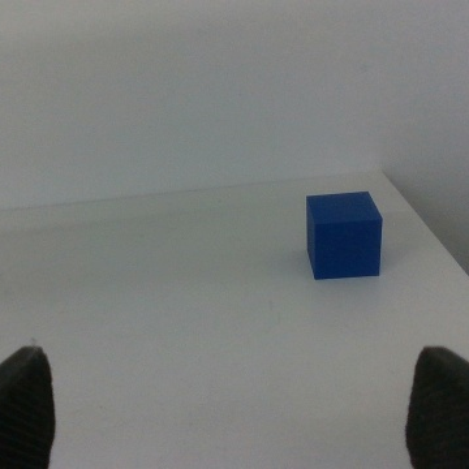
Query: Which way to the blue cube from the tool tip, left or right? Tell me briefly.
Result: Right, that's it.
Query: With 20 inches more along my pointing direction, would I still be short of the blue cube? Reply YES or NO.
Result: NO
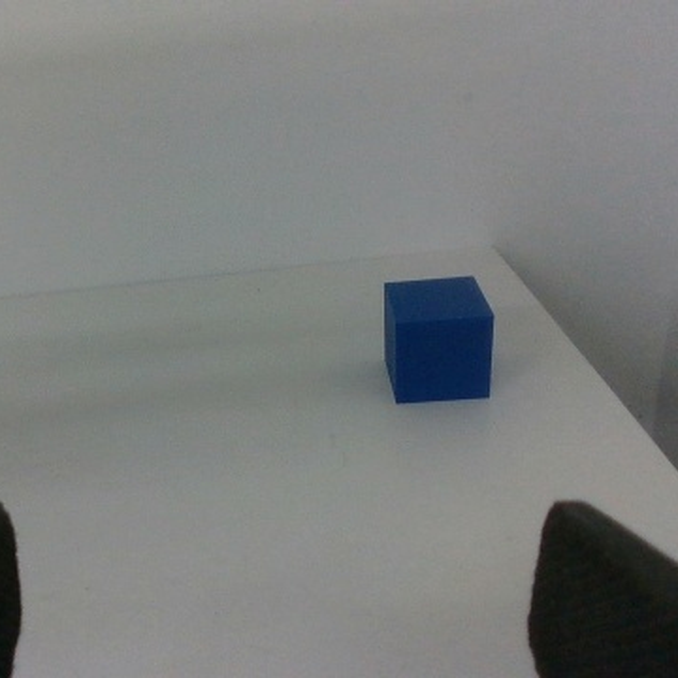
Query: Which way to the blue cube from the tool tip, left or right? Tell me briefly.
Result: Right, that's it.
Query: With 5.3 inches more along my pointing direction, would I still be short of the blue cube? Reply YES or NO.
Result: YES
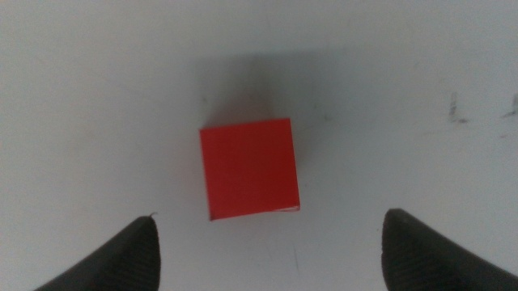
Query: With 7 inches more along my pointing direction, would I still be short of the red cube? Reply YES or NO.
Result: NO
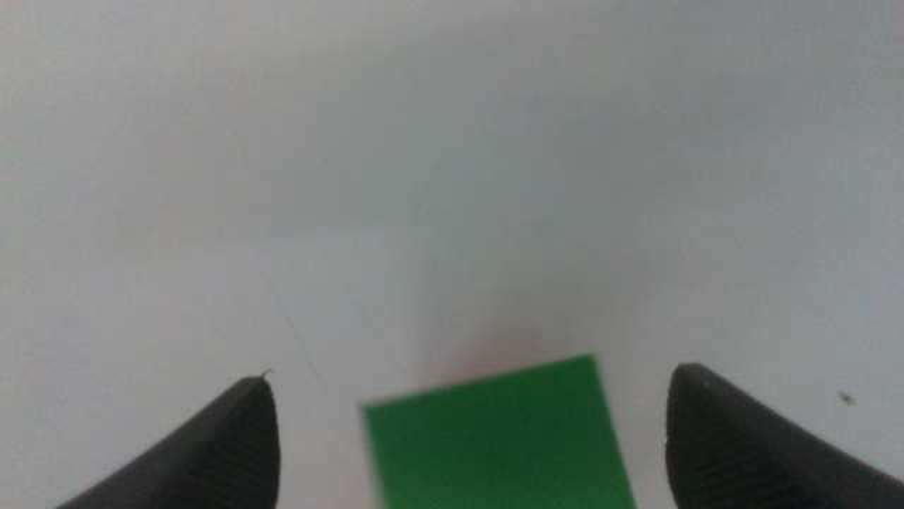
Query: With 0.9 inches more along my pointing direction, would I still be short of the green cube at pixel (493, 439)? Reply YES or NO.
Result: NO
